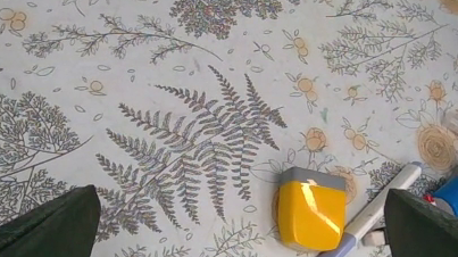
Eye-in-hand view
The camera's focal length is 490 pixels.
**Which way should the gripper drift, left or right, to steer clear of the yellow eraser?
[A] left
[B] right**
[A]

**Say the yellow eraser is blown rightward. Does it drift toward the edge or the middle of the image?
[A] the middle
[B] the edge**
[B]

